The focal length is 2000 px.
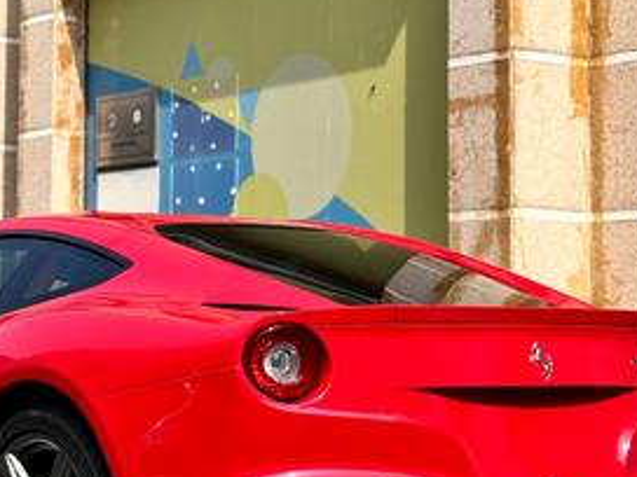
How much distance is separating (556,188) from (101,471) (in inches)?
190

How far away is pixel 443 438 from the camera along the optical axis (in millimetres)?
5035

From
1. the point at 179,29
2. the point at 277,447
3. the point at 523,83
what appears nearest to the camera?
the point at 277,447

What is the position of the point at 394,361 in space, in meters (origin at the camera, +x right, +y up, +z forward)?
(0.19, -0.31, 5.04)

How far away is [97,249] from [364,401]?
1213 millimetres

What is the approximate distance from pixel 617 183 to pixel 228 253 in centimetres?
433

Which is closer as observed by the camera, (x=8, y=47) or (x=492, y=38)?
(x=492, y=38)

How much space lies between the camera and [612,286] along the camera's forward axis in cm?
965

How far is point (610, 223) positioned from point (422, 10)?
1.81 meters

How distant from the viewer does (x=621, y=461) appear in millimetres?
5377

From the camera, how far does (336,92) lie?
11.3 m

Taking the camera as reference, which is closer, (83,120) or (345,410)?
(345,410)

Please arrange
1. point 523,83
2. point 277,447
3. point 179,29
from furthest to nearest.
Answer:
point 179,29
point 523,83
point 277,447

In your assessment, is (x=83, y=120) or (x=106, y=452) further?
(x=83, y=120)

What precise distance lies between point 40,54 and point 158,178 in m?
1.35

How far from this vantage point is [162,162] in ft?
41.6

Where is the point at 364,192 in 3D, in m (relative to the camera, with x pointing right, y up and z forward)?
(0.25, 0.25, 11.10)

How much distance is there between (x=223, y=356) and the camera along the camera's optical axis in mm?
4961

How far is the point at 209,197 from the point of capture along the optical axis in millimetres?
12233

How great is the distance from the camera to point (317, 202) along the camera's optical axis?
11.4 metres

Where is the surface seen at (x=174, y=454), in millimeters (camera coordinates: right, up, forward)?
(-359, -540, 4995)

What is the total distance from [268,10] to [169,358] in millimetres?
7011

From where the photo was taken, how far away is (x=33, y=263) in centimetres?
603
